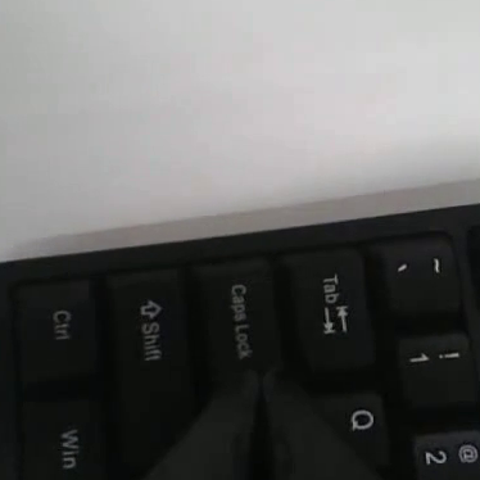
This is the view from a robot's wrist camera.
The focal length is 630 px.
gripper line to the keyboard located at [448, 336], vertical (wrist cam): up: 1.6 cm
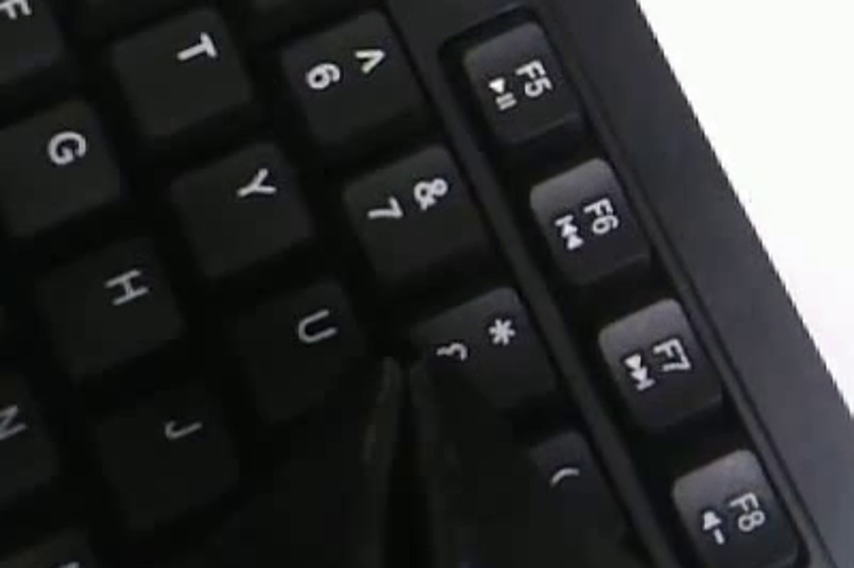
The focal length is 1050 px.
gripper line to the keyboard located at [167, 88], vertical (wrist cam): up: 4.0 cm
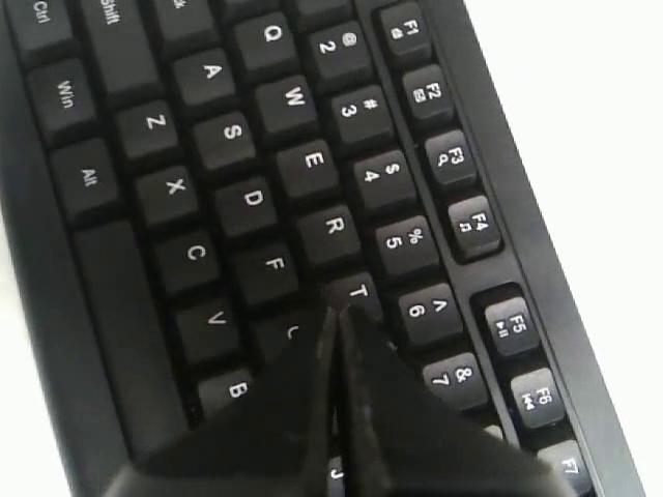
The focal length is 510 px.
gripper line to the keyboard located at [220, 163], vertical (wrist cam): up: 4.2 cm
